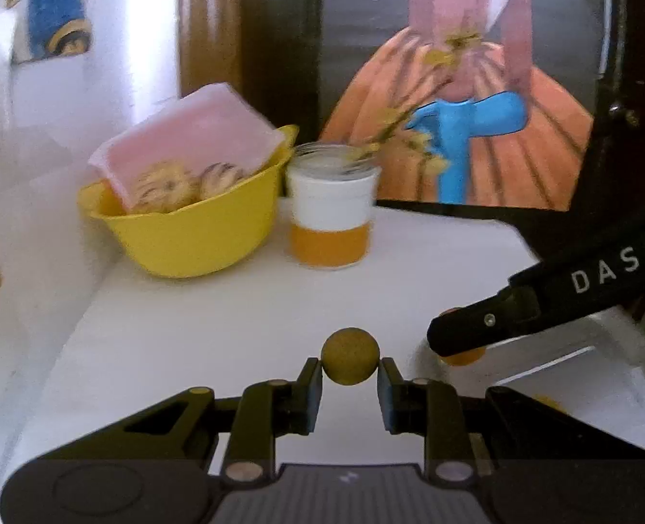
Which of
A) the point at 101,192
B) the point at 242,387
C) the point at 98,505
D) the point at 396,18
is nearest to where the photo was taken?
the point at 98,505

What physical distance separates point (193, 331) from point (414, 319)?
0.595 ft

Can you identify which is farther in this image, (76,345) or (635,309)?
(635,309)

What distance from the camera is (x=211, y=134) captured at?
1.042ft

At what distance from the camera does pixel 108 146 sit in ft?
0.82

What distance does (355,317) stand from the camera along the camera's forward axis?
0.946 ft

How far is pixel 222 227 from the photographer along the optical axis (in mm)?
282

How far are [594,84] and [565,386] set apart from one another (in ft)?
2.36

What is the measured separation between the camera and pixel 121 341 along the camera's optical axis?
0.851 ft

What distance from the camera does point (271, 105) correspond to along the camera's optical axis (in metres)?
0.60

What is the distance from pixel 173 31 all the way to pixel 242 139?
18.9 centimetres

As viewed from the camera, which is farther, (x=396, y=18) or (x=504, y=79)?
(x=504, y=79)

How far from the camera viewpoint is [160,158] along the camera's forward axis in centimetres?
27.7

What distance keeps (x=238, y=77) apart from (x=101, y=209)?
0.22m

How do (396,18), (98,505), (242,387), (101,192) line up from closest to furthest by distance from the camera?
1. (98,505)
2. (242,387)
3. (101,192)
4. (396,18)

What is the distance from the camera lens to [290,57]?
55.1cm

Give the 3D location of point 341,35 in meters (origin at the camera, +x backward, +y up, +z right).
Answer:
(-0.528, 0.393, 0.026)

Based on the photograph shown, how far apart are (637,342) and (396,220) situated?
1.012 ft

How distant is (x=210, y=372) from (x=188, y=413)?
0.17 metres

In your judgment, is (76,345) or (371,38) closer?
(76,345)

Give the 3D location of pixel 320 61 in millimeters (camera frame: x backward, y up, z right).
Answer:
(-556, 352, -8)

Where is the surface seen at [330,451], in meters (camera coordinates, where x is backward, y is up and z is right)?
(-0.188, -0.111, 0.004)

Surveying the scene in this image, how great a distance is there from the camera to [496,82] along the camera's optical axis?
1.848 feet
